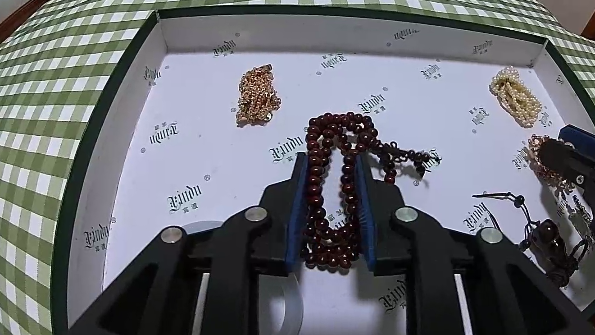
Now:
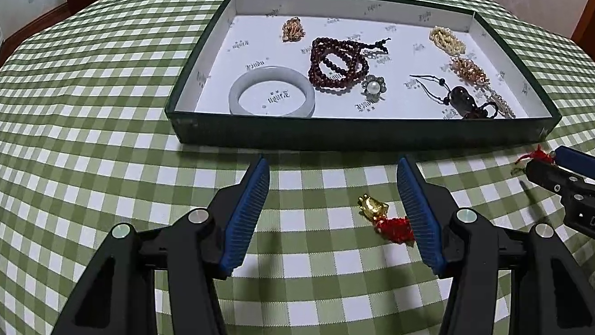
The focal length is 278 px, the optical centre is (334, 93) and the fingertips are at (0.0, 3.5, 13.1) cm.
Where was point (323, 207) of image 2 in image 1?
out of view
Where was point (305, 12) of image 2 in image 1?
[285, 43]
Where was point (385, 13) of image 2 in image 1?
[421, 43]
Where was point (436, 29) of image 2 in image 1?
[502, 76]
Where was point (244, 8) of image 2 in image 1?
[177, 42]
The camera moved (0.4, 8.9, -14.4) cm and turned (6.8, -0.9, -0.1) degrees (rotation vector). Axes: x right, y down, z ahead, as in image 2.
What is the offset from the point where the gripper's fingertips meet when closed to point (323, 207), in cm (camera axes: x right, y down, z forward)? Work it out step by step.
Same point in image 1: out of view, so can't triangulate
Estimated depth ≈ 16.0 cm
Right of the camera ≈ -0.6 cm
Down from the camera ≈ 7.0 cm
Offset = (right, down, depth) - fingertips = (-0.6, 7.0, 16.0) - (0.0, 3.5, 13.1) = (-0.6, 3.5, 2.9) cm
Would the fingertips close on that exact spot? no
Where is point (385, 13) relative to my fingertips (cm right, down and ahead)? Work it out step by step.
Same point in image 1: (421, 43)
Lens distortion: small
Without the rotation = (421, 43) rotated by (-6.8, 0.9, 0.1) degrees = (425, 76)
Shift in y = 76 - 13 = 63 px
Pixels from centre = 76 - 93 = -17 px
Depth = (focal length × move down - pixels from centre × move ahead) / shift = (278 × 8.9 - (-17) × (-14.4)) / 63 = (2474.2 - 244.8) / 63 = 2229.4 / 63 = 35.4 cm
Right of the camera ≈ 6.7 cm
Down from the camera ≈ -10.5 cm
Offset = (right, down, depth) - fingertips = (6.7, -10.5, 35.4) - (0.0, 3.5, 13.1) = (6.7, -14.0, 22.3) cm
Would the fingertips close on that exact spot? no
